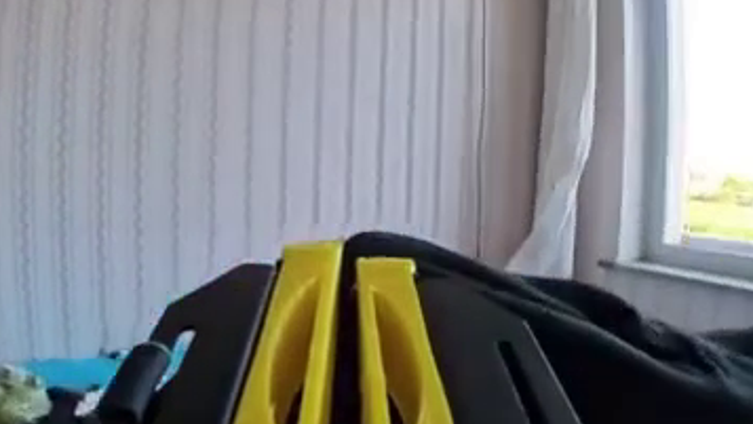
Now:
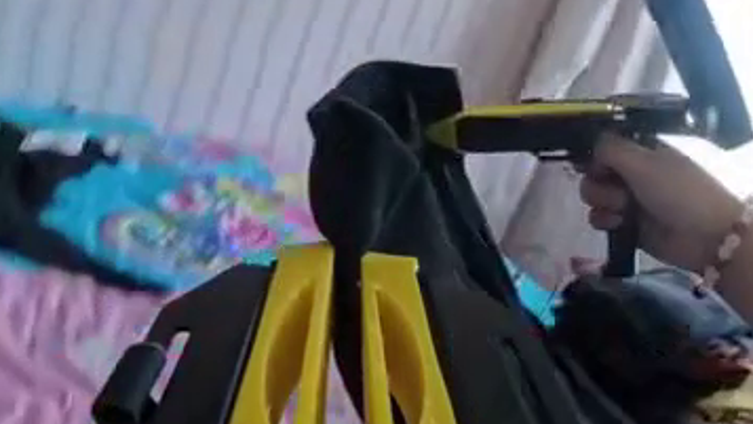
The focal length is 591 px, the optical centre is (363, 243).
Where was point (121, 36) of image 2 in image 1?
[144, 275]
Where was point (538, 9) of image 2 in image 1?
[527, 119]
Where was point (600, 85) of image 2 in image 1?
[608, 174]
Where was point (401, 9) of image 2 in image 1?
[397, 174]
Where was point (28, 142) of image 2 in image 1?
[83, 411]
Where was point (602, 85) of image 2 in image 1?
[610, 173]
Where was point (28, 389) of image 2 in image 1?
out of view
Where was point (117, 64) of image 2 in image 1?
[148, 301]
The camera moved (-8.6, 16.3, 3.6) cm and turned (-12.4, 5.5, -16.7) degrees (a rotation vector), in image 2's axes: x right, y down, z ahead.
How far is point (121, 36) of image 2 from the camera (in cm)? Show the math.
In image 1: (144, 275)
Lens distortion: too large to triangulate
Depth ≈ 216.1 cm
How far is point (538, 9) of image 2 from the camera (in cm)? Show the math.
In image 1: (527, 119)
Lens distortion: too large to triangulate
Depth ≈ 285.5 cm
